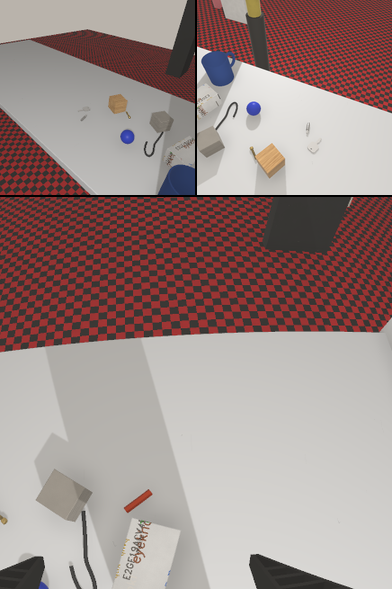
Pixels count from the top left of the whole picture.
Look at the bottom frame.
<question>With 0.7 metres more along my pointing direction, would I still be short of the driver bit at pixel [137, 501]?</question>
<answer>no</answer>
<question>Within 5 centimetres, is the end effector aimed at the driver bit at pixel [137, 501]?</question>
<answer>no</answer>
